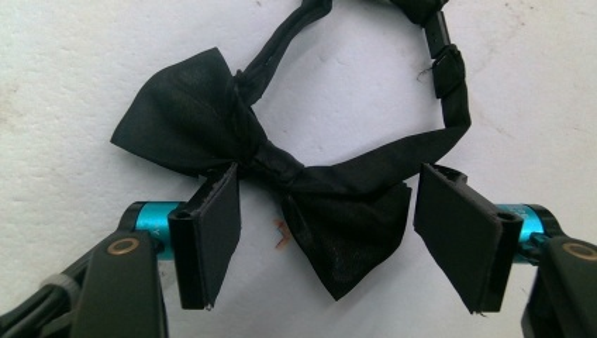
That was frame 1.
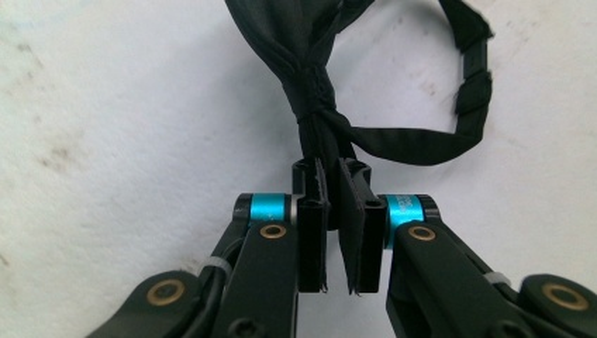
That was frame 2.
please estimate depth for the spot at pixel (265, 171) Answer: In camera coordinates, the spot at pixel (265, 171) has a depth of 0.129 metres.
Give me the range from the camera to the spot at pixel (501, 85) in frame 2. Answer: In camera coordinates, the spot at pixel (501, 85) in frame 2 has a depth of 0.150 metres.
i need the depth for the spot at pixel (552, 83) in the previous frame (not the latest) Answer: Judging by eye, the spot at pixel (552, 83) in the previous frame (not the latest) is 0.144 metres from the camera.
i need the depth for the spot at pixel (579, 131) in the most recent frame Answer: Relative to the camera, the spot at pixel (579, 131) in the most recent frame sits at a depth of 0.147 metres.
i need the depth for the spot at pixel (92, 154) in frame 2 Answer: The spot at pixel (92, 154) in frame 2 appears at a camera distance of 0.125 metres.
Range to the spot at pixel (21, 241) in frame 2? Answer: Relative to the camera, the spot at pixel (21, 241) in frame 2 sits at a depth of 0.115 metres.
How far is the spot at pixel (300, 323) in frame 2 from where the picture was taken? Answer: Along the camera's viewing axis, the spot at pixel (300, 323) in frame 2 is 0.115 metres out.
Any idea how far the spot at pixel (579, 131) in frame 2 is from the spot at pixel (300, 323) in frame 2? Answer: Measured in 3D, the distance from the spot at pixel (579, 131) in frame 2 to the spot at pixel (300, 323) in frame 2 is 0.159 metres.
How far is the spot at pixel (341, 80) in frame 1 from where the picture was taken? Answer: The spot at pixel (341, 80) in frame 1 appears at a camera distance of 0.125 metres.
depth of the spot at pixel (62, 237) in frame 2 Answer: The spot at pixel (62, 237) in frame 2 lies at roughly 0.116 metres from the camera.
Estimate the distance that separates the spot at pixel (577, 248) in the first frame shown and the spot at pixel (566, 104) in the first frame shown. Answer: Straight-line distance, the spot at pixel (577, 248) in the first frame shown to the spot at pixel (566, 104) in the first frame shown: 0.119 metres.
